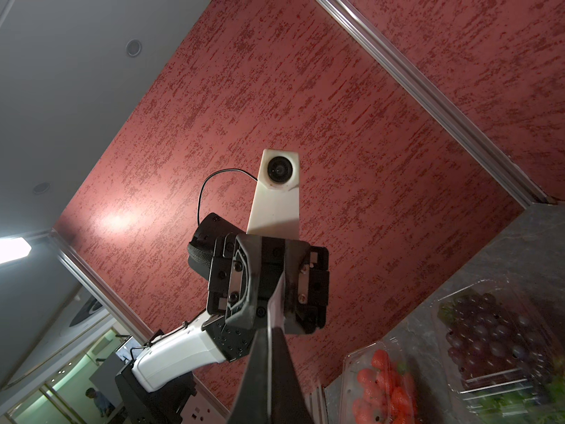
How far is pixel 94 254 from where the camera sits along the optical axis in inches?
28.60

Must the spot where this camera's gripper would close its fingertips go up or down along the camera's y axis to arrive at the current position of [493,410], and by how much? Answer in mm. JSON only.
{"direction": "down", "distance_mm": 208}

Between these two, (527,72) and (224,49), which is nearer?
(527,72)

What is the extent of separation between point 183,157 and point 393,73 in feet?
1.967

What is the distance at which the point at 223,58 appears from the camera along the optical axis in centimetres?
63.7

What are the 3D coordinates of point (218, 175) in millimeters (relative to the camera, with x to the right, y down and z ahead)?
(-187, -101, 675)

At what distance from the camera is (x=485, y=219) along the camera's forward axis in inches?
25.97

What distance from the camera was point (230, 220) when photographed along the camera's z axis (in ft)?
2.265

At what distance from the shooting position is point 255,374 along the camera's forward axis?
7.1cm

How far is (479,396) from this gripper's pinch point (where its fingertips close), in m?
0.440

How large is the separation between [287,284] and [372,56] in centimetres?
65.5

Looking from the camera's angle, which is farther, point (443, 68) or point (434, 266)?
point (434, 266)

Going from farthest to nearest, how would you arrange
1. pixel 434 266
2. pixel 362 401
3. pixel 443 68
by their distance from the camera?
pixel 434 266 > pixel 443 68 > pixel 362 401

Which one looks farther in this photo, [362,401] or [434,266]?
[434,266]

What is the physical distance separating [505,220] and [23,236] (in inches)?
51.67

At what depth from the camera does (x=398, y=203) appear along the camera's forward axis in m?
0.664

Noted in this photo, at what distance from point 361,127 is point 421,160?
6.92 inches

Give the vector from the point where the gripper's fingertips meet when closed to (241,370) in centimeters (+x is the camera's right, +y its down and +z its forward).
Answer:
(-12.4, 41.5, 65.2)

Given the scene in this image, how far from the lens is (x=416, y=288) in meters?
0.689

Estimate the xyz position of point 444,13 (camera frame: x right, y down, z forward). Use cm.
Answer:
(28.5, -32.8, 43.8)

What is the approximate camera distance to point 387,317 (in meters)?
0.703

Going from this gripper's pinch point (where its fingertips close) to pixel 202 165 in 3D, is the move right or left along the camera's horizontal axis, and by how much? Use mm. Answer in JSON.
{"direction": "left", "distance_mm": 229}

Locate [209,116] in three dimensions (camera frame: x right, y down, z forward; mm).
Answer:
(-209, -253, 658)

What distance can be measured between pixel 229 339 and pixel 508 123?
667mm

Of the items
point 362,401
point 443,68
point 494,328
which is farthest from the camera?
point 443,68

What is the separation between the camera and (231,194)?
68.1 cm

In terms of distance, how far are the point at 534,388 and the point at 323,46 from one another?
2.345 feet
